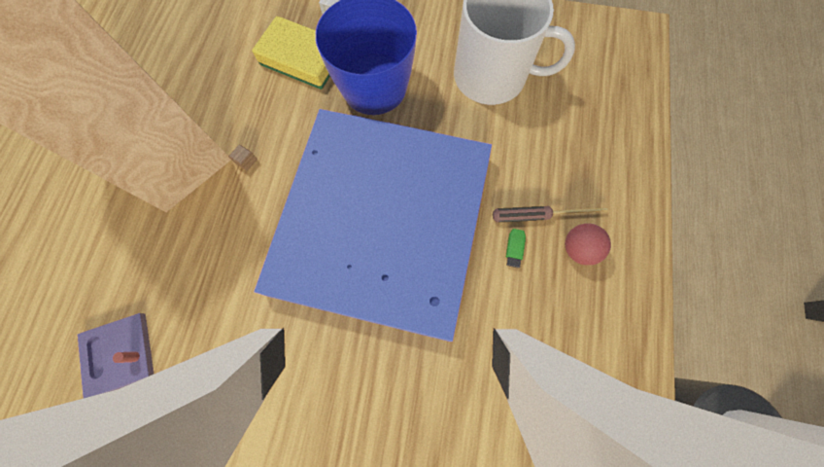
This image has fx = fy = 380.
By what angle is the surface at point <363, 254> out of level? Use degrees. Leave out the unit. 0
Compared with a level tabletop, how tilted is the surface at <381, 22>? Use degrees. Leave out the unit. 82
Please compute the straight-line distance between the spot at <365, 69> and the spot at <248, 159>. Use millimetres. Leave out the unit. 178
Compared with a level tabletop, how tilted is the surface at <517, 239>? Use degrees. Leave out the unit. 0
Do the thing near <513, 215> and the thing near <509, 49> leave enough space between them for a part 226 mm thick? nope
